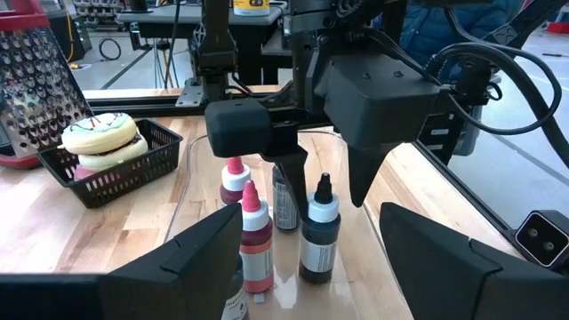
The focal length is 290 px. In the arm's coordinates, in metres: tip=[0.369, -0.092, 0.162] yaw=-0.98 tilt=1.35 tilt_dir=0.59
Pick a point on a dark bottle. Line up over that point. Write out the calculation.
Dark bottle: at (285, 213)
Going straight down, the gripper lands: below the image
Offset right in the image ≈ -0.009 m
Offset up in the image ≈ 0.161 m
Image right, in the arm's axes = (cos(yaw), sin(yaw)) = (cos(-0.98), sin(-0.98)) = (0.557, -0.830)
Image up, in the arm's axes = (-sin(yaw), cos(yaw)) = (0.830, 0.557)
Move = offset right × image right + offset up × image up = -0.009 × (0.557, -0.830) + 0.161 × (0.830, 0.557) = (0.129, 0.097) m
New position = tip + move = (0.369, -0.092) + (0.129, 0.097) = (0.498, 0.005) m
Distance to move = √(0.129² + 0.097²) = 0.161 m
Lined up before moving (within 0.02 m)? 0.161 ≥ 0.02, so no
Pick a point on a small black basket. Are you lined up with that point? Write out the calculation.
Small black basket: at (123, 178)
Going straight down, the gripper lands: below the image
Offset right in the image ≈ -0.225 m
Offset up in the image ≈ 0.223 m
Image right, in the arm's axes = (cos(yaw), sin(yaw)) = (cos(-0.98), sin(-0.98)) = (0.557, -0.830)
Image up, in the arm's axes = (-sin(yaw), cos(yaw)) = (0.830, 0.557)
Move = offset right × image right + offset up × image up = -0.225 × (0.557, -0.830) + 0.223 × (0.830, 0.557) = (0.060, 0.311) m
New position = tip + move = (0.369, -0.092) + (0.060, 0.311) = (0.429, 0.219) m
Distance to move = √(0.060² + 0.311²) = 0.317 m
Lined up (within 0.02 m)? 0.317 ≥ 0.02, so no
